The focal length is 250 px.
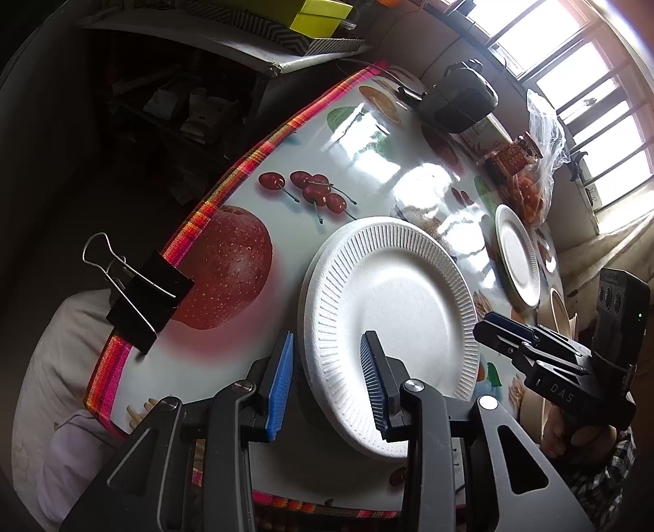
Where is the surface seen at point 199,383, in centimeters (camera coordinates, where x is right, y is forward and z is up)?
(-6.7, 11.2, -5.8)

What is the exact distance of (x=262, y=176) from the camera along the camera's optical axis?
16.9 cm

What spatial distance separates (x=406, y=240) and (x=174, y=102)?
59.2cm

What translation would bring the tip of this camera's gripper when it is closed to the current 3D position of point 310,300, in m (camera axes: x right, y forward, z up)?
(-0.007, -0.002, 0.021)

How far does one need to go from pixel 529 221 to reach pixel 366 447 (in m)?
0.601

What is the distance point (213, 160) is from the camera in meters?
0.474

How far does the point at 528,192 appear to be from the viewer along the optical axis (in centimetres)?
41.0

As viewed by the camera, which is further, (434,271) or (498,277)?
(498,277)

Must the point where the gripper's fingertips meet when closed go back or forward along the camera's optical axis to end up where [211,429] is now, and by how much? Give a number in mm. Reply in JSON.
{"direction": "back", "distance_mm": 77}

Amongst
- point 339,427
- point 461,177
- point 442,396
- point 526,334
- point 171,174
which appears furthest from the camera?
point 171,174

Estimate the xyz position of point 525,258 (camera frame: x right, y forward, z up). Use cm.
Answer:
(36.6, 35.2, 3.0)

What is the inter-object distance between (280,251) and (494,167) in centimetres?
50.0

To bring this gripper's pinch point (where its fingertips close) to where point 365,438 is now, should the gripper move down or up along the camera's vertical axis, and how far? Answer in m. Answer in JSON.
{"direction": "down", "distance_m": 0.055}

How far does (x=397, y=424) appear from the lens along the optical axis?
6.5 centimetres

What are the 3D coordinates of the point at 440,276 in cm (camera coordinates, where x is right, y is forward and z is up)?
(10.1, 20.3, -0.2)

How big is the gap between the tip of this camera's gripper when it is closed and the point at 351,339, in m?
0.022

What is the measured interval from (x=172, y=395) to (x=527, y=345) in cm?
23.6

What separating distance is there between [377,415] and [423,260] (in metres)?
0.150

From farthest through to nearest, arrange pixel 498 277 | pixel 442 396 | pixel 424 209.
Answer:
1. pixel 498 277
2. pixel 424 209
3. pixel 442 396

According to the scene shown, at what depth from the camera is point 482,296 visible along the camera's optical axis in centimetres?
24.6

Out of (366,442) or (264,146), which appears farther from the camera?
(264,146)

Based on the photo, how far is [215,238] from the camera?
14.1 cm

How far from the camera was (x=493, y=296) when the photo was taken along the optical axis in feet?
0.852

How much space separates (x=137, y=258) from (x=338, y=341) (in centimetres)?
73.6

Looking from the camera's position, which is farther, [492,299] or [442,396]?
[492,299]

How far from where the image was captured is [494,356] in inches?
8.99

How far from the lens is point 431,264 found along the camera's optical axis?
7.87 inches
